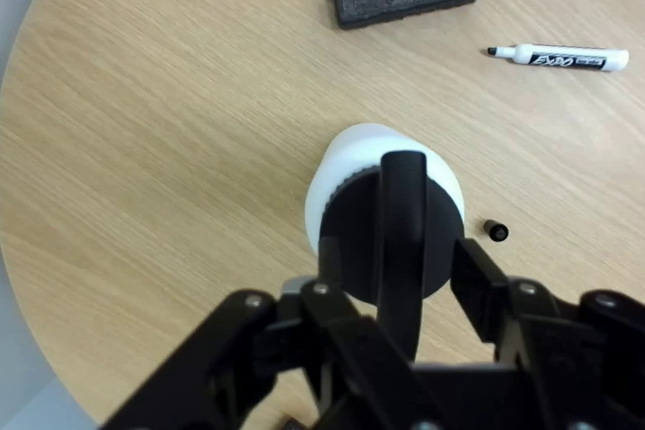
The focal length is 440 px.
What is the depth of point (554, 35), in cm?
39.7
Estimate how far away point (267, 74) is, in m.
0.423
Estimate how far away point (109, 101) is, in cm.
44.0
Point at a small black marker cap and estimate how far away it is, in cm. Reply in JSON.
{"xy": [496, 231], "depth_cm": 42.1}
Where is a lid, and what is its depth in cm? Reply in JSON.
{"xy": [350, 240], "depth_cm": 21.2}
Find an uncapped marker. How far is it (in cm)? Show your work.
Pixel: (557, 58)
Opposite edges: (487, 52), (628, 61)
Span in pixels = √((628 − 487)² + (61 − 52)²) = 141 px
Actual span ≈ 11.9 cm
Depth = focal length × actual span ÷ span in pixels = 440 × 11.9 ÷ 141 = 37.1 cm
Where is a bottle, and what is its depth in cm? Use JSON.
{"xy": [341, 160], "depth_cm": 24.1}
